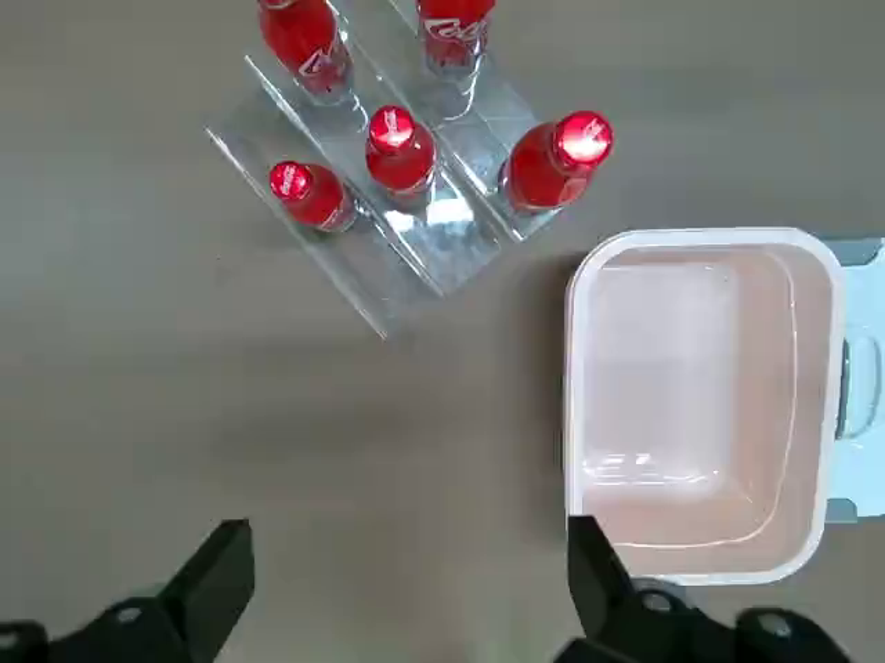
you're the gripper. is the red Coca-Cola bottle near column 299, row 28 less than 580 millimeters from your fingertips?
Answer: yes
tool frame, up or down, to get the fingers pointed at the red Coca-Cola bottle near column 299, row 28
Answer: up
